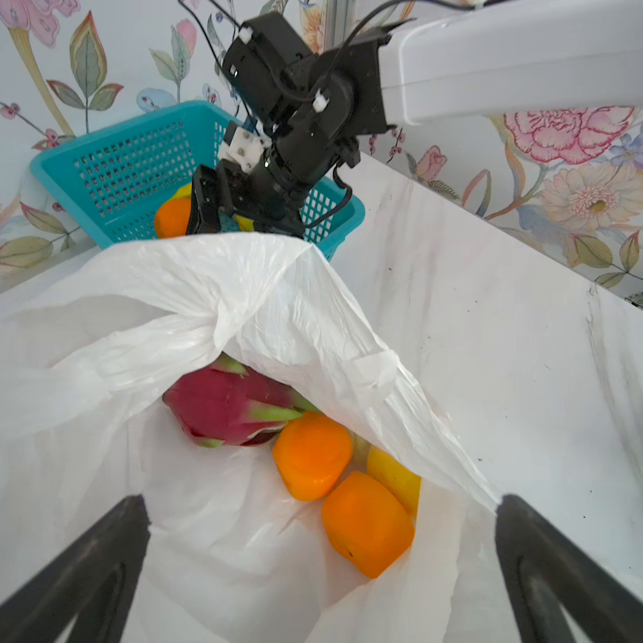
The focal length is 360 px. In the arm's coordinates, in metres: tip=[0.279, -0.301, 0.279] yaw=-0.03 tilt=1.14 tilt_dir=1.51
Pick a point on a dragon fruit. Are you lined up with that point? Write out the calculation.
Dragon fruit: pixel (229, 406)
Spot straight below the gripper: (297, 592)
Error right in the image ≈ -0.064 m
Error up in the image ≈ 0.118 m
Image right, in the arm's axes = (cos(yaw), sin(yaw)) = (cos(-0.03), sin(-0.03)) = (1.000, -0.030)
Image up, in the arm's axes = (-sin(yaw), cos(yaw)) = (0.030, 1.000)
Move = error right × image right + error up × image up = -0.064 × (1.000, -0.030) + 0.118 × (0.030, 1.000) = (-0.060, 0.120) m
Goal = tip + move = (0.279, -0.301) + (-0.060, 0.120) = (0.219, -0.181) m
Length of the move = √((-0.060)² + 0.120²) = 0.134 m
Lined up (within 0.02 m)? 0.134 ≥ 0.02, so no
